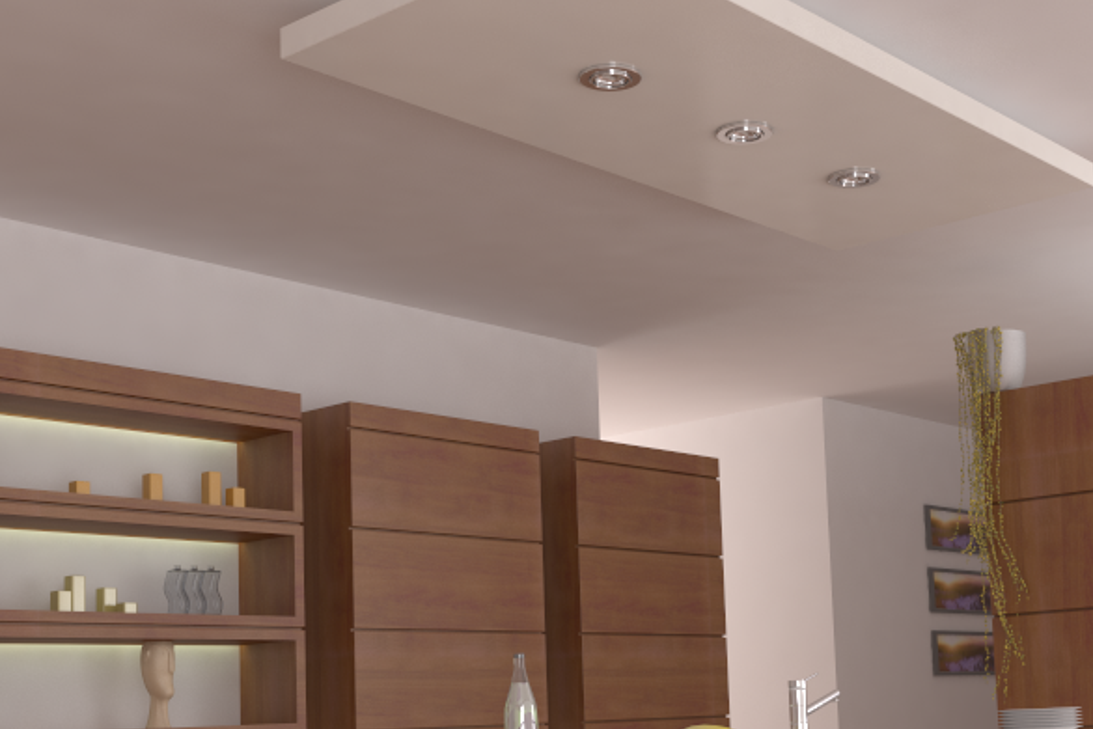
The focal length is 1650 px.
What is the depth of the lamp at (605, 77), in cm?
379.6
